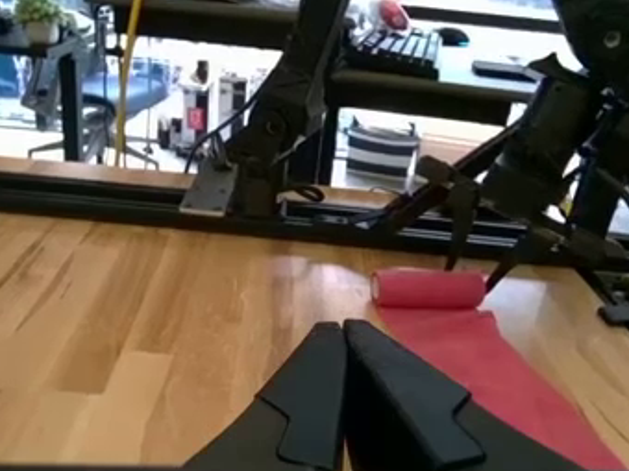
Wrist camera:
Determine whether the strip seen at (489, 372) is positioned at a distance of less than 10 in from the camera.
No
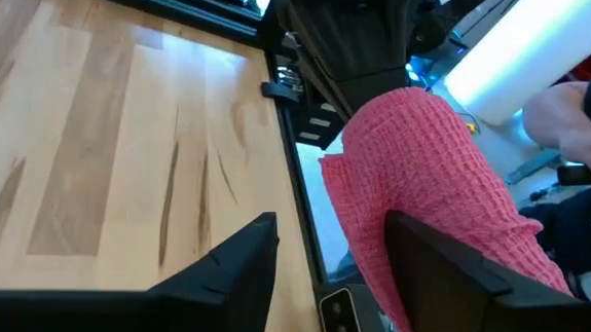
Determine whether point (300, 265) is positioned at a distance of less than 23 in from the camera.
Yes
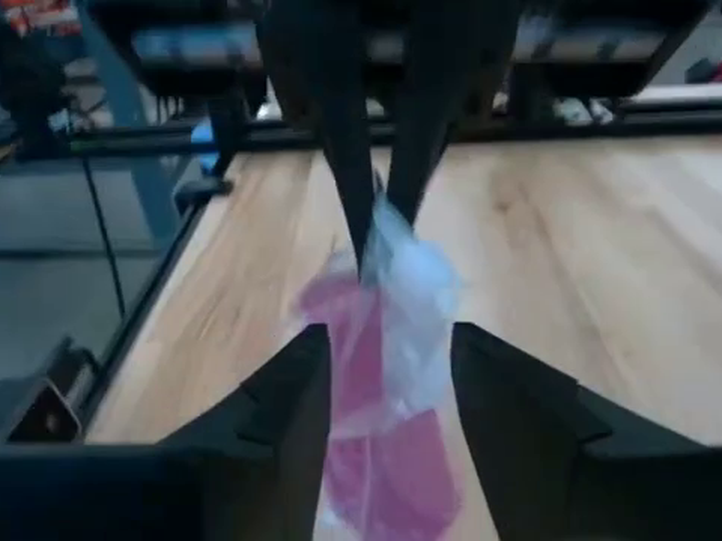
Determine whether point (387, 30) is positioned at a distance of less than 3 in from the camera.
No
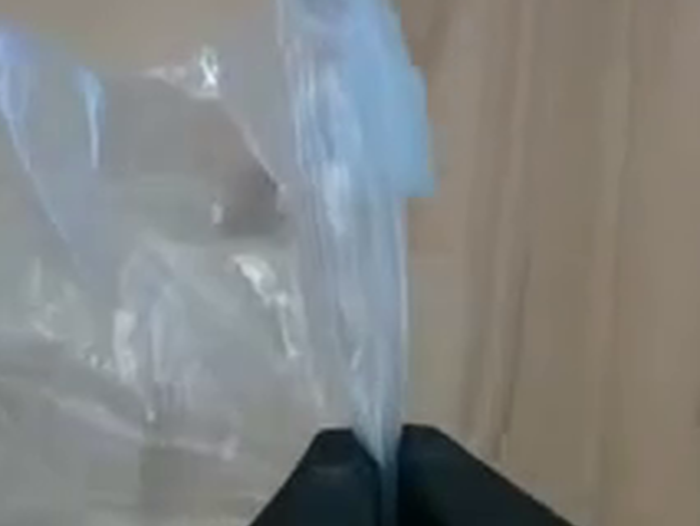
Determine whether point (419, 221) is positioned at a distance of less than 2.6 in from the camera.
No
